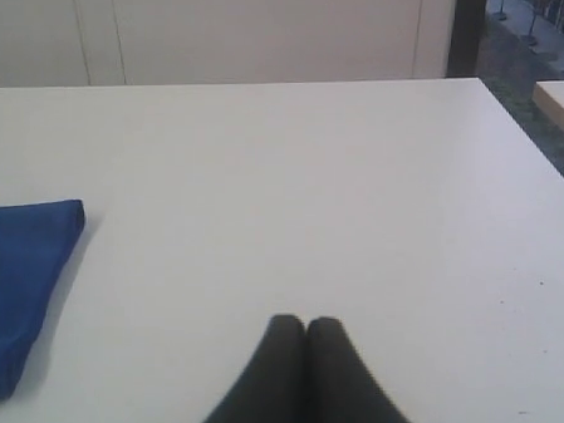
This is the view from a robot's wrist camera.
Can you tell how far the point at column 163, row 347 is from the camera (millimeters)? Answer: Roughly 377 mm.
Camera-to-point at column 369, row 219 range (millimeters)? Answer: Roughly 493 mm.
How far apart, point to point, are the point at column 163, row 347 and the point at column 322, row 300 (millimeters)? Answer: Roughly 105 mm.
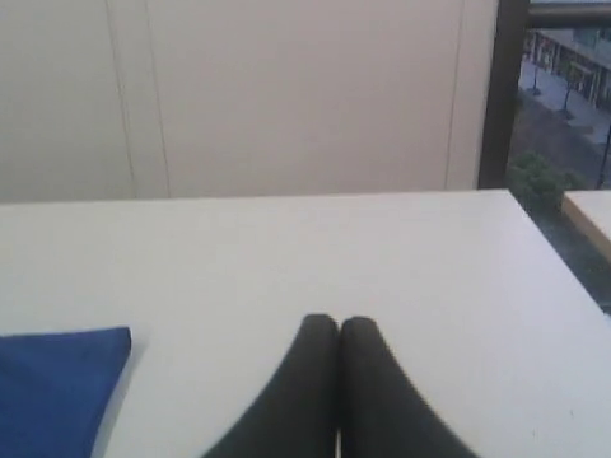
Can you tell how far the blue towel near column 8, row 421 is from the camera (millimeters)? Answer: Roughly 443 mm.
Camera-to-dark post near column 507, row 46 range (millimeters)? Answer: Roughly 915 mm.
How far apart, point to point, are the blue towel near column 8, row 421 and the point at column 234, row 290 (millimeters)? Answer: Roughly 217 mm.
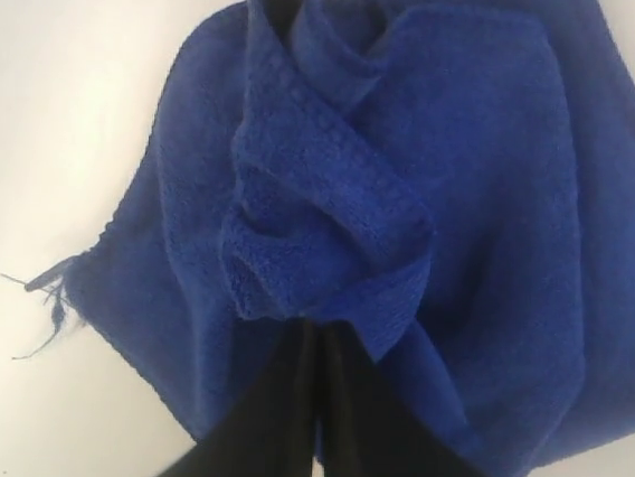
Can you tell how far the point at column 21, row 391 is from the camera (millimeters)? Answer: Roughly 234 mm.
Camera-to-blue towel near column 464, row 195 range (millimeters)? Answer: Roughly 176 mm.
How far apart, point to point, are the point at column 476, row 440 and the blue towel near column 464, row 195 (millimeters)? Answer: Roughly 78 mm.
